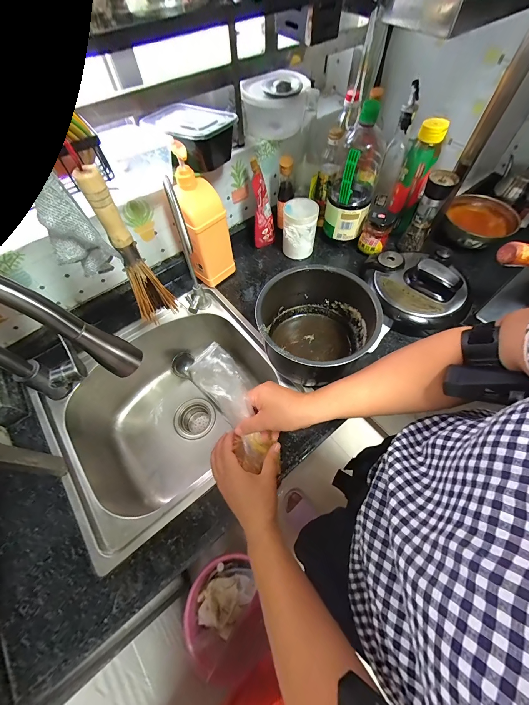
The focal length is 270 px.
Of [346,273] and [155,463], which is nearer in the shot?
[346,273]

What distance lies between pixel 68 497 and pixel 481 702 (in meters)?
0.552

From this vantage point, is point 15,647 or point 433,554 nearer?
point 433,554

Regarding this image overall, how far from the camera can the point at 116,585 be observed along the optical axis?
40.4 centimetres

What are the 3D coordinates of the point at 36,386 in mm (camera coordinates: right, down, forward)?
(-428, 63, 510)

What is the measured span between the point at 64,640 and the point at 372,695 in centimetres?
41.4

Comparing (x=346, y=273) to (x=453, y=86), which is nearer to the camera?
(x=346, y=273)

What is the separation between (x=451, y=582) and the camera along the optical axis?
17.1cm

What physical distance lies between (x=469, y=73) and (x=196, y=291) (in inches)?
27.61

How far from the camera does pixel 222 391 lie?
0.355 metres

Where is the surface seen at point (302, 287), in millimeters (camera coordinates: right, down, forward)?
(79, -136, 569)

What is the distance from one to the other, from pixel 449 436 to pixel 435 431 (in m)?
0.050

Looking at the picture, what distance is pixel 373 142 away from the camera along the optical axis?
22.77 inches

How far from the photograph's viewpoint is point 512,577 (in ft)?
0.489

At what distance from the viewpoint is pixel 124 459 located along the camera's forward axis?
0.663 metres

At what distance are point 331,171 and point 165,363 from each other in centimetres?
68.5

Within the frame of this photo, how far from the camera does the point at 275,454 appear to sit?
411 millimetres

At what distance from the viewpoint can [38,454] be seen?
439 millimetres

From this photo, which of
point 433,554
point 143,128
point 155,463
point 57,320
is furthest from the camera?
point 155,463

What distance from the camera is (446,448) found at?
0.857 feet

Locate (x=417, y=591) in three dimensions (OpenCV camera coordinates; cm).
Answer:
(10.5, 16.4, 18.6)

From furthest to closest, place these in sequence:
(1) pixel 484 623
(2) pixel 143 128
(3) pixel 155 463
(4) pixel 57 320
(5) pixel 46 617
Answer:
(3) pixel 155 463, (2) pixel 143 128, (5) pixel 46 617, (4) pixel 57 320, (1) pixel 484 623

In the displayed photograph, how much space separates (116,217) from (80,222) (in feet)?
0.151
